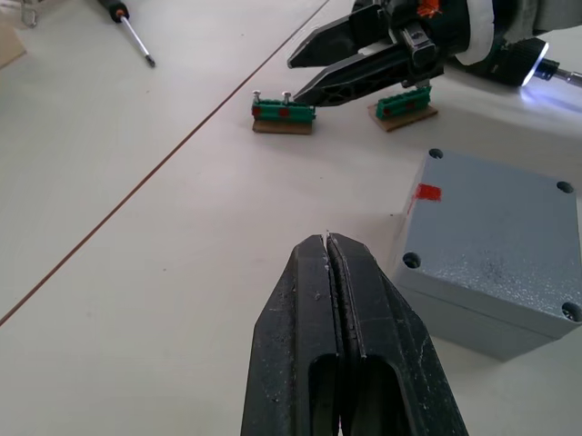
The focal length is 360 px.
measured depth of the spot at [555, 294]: 13.5 centimetres
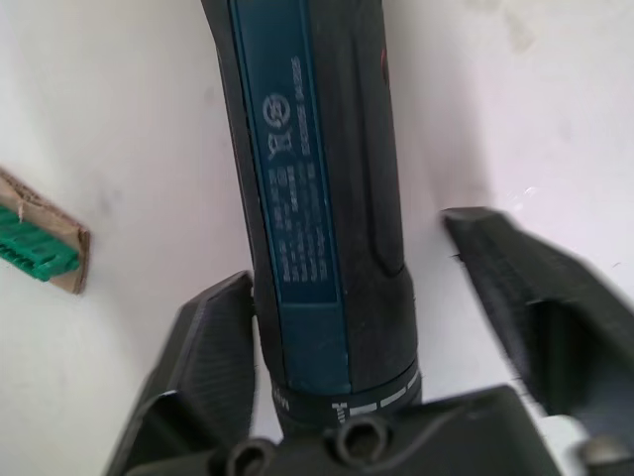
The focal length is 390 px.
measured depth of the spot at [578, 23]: 8.6 centimetres
